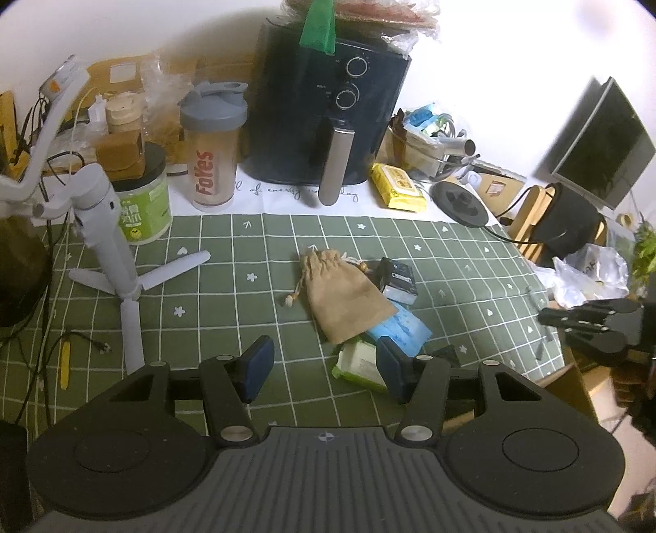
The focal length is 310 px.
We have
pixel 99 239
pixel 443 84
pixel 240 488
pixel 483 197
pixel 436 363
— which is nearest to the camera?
pixel 240 488

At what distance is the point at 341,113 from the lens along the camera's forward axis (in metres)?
0.423

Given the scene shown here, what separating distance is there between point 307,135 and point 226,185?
0.487ft

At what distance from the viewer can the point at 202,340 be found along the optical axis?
33.0cm

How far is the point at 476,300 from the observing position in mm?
486

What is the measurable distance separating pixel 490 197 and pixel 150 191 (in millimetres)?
1210

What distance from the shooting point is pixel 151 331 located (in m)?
0.317

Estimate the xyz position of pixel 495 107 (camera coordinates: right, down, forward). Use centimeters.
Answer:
(59.3, -57.5, 82.2)

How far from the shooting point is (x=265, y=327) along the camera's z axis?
36.3 centimetres

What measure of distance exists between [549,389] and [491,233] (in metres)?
0.464

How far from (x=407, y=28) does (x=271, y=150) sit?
294mm

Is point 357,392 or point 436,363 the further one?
point 357,392

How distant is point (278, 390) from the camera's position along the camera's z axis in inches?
12.59

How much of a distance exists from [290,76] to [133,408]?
0.446m

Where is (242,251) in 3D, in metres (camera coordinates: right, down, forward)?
(-0.118, -0.031, 0.425)

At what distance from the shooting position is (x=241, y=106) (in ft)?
1.123

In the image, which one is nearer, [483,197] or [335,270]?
[335,270]

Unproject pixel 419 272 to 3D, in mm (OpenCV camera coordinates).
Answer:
(156, -1, 489)

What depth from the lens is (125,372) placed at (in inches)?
10.93

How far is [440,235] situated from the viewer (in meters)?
0.571

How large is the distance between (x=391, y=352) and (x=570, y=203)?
84.7 centimetres

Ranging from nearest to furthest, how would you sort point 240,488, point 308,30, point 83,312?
point 240,488
point 308,30
point 83,312
